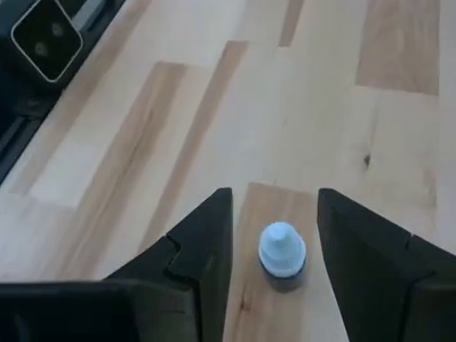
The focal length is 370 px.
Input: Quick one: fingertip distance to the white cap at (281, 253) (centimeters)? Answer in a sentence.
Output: The white cap at (281, 253) lies roughly 3.2 centimeters from the fingertips.
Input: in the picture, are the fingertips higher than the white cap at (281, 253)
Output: Yes.
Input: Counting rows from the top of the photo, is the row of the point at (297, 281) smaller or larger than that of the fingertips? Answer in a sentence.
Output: The row number is larger for the point at (297, 281).
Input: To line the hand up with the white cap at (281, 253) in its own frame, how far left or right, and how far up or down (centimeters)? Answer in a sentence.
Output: The sideways and vertical offset from the gripper's axis to the white cap at (281, 253) is 0.4 centimeters right and 2.8 centimeters down.
